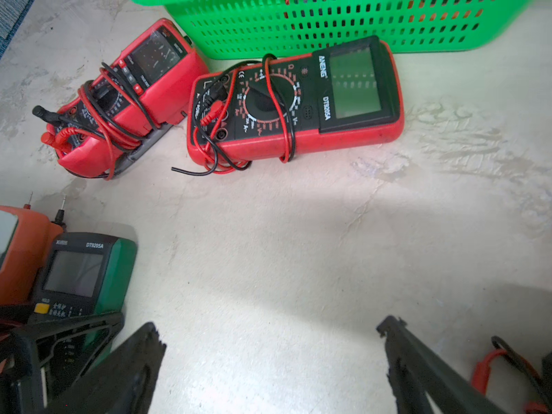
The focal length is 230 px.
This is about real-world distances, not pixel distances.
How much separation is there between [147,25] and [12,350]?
0.393m

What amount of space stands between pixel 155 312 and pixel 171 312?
0.70 inches

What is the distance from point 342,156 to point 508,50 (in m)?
0.165

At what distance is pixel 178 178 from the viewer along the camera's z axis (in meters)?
0.250

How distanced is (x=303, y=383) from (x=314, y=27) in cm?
27.5

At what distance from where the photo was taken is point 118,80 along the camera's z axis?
23.8 centimetres

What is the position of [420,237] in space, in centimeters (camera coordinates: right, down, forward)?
(11.1, 2.2, 18.2)

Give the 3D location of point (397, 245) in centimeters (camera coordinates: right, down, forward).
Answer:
(9.5, 2.8, 18.4)

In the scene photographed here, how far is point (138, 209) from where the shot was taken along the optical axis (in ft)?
0.825

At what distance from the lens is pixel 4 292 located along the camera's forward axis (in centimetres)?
21.6

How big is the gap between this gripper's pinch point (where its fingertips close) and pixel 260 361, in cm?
10.8

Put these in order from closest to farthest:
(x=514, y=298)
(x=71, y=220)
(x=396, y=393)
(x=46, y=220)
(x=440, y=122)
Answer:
(x=396, y=393), (x=514, y=298), (x=440, y=122), (x=46, y=220), (x=71, y=220)

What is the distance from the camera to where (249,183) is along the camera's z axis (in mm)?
228

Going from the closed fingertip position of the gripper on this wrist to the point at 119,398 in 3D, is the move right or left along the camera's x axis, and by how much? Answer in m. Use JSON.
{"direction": "left", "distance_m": 0.049}

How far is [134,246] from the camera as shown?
236mm

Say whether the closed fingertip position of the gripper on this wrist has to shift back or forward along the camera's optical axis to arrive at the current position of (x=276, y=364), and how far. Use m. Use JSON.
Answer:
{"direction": "forward", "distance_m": 0.084}

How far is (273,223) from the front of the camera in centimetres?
21.2

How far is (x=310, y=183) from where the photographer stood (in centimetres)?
21.4

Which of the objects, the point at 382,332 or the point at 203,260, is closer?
the point at 382,332

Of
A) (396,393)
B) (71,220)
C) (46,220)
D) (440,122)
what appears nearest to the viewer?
(396,393)

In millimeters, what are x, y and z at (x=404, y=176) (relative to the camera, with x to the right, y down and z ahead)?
(107, -24, 197)

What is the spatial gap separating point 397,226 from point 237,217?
13.8 centimetres

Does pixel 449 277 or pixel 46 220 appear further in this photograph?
pixel 46 220

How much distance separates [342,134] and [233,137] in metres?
0.092

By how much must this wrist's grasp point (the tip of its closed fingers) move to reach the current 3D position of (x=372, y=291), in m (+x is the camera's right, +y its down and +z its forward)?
(0.075, 0.010, 0.084)

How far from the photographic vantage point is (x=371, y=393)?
162mm

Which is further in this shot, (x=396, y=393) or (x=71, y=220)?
(x=71, y=220)
